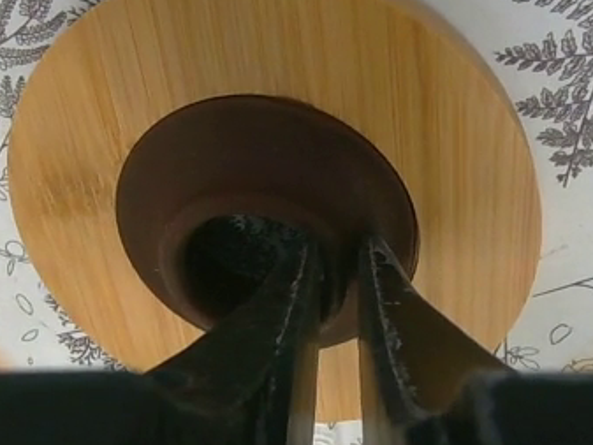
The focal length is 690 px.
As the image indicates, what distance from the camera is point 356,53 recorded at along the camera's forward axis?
0.418 feet

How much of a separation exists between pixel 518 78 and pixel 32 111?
10.1cm

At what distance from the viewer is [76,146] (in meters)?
0.148

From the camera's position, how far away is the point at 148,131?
0.141 m

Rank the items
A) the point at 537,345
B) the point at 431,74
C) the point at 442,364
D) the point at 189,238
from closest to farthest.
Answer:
the point at 442,364 → the point at 431,74 → the point at 189,238 → the point at 537,345

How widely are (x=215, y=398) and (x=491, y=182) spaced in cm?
8.8

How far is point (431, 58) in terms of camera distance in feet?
0.414

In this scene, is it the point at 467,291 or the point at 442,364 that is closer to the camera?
the point at 442,364

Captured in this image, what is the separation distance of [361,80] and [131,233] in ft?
0.203

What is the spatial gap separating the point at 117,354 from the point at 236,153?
0.076 meters

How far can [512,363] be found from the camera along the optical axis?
7.05 inches

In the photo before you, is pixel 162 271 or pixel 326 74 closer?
pixel 326 74

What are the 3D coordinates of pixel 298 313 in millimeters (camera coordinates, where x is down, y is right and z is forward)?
(13, 0, 104)

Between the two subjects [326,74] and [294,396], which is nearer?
[294,396]

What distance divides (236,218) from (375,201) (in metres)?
0.035

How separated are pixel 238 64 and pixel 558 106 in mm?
66

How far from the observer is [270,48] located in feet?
0.424

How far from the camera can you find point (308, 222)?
0.141m

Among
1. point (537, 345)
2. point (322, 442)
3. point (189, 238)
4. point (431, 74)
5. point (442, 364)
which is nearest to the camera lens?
point (442, 364)

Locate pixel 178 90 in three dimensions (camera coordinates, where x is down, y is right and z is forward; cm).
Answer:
(-2.6, -2.3, 13.6)

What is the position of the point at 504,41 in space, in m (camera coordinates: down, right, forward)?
(-0.036, 0.041, 0.133)

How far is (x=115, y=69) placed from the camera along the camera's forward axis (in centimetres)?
13.6

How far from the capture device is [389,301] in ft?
0.346
